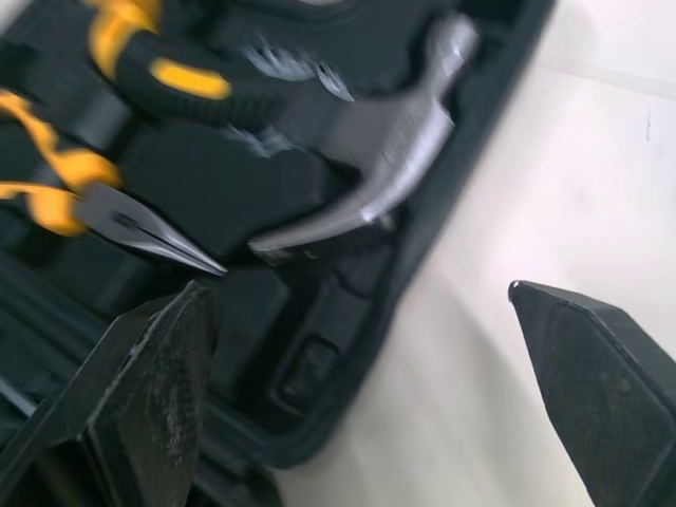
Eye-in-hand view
Find the depth of pixel (410, 455). Answer: about 13.1 centimeters
Checking: how far is pixel (90, 210) from my camera right now? Answer: about 16.2 centimeters
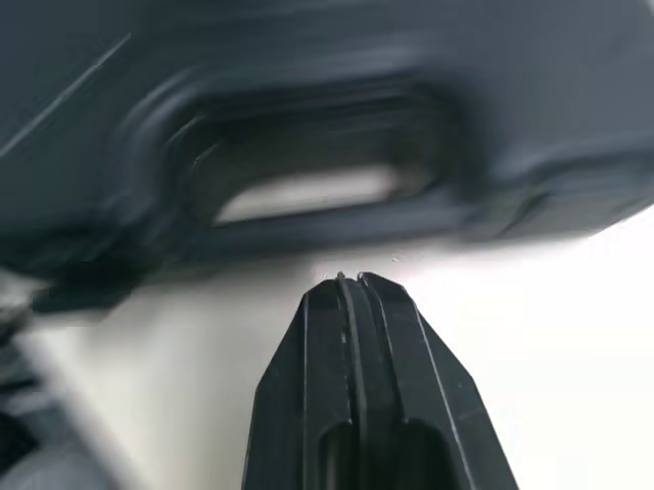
Find the depth of pixel (400, 352). Answer: about 6.3 centimeters
Checking: how far is pixel (180, 464) from my camera right now? Answer: about 14.5 centimeters
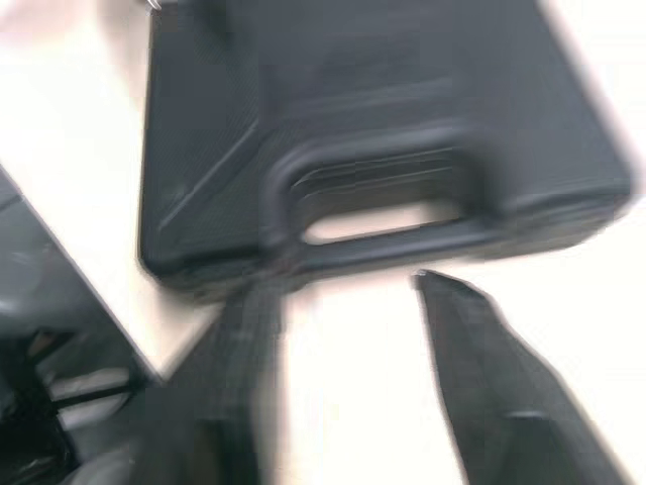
Find the depth of pixel (387, 185). Answer: about 18.9 centimeters
Checking: how far is pixel (75, 87) from my camera right now? Answer: about 29.6 centimeters
